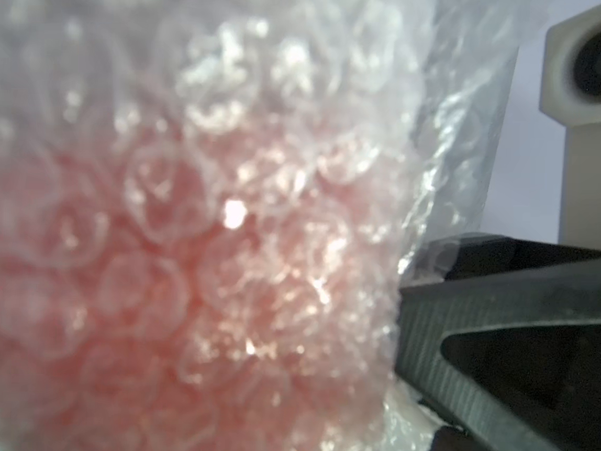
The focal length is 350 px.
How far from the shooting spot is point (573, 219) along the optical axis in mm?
143

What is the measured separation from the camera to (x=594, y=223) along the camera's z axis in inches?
5.43

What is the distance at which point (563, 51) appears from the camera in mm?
124

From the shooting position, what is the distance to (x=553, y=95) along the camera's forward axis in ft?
0.419

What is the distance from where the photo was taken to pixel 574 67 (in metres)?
0.123

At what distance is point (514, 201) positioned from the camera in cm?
56.7
